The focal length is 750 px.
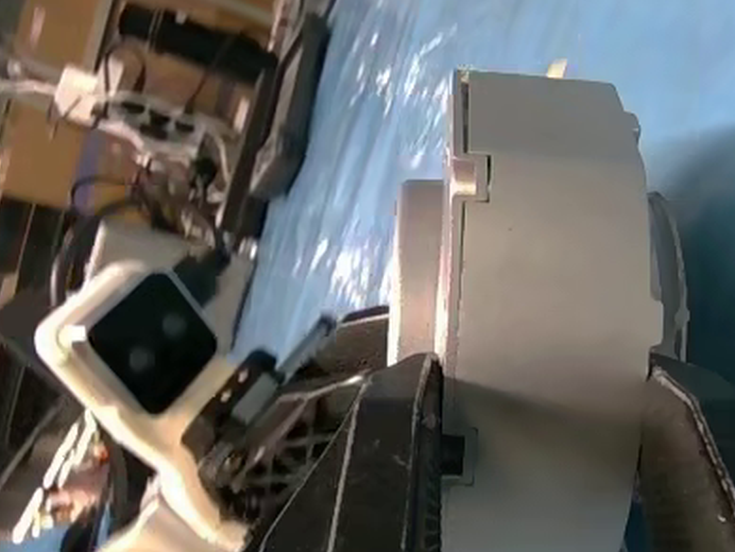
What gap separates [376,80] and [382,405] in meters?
0.457

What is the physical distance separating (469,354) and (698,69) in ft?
0.411

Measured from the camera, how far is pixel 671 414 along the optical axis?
0.079 m

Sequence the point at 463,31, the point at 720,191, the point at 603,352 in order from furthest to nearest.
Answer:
the point at 463,31 → the point at 720,191 → the point at 603,352

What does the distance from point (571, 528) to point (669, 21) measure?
0.500 feet

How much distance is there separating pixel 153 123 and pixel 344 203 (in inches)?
22.85

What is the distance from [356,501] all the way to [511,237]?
41 millimetres

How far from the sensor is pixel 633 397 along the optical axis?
89 millimetres

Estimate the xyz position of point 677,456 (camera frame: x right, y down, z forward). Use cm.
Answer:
(3.3, 1.9, 7.5)

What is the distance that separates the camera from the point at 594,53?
0.231 m

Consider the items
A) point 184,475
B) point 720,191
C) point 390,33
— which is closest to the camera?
point 720,191

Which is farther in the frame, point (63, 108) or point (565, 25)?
point (63, 108)

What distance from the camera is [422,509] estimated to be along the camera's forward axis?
0.225ft

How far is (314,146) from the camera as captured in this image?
68.9cm

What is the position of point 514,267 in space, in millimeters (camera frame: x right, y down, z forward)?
(19, -1, 92)

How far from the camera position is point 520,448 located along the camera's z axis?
9.2 cm

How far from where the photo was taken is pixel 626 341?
0.089 metres

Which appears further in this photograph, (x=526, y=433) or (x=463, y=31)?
(x=463, y=31)

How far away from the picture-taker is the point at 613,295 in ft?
0.297

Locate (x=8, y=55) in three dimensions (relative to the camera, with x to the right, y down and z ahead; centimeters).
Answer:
(-44.1, -27.1, 97.9)

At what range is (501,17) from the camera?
12.51 inches

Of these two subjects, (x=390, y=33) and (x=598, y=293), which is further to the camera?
(x=390, y=33)
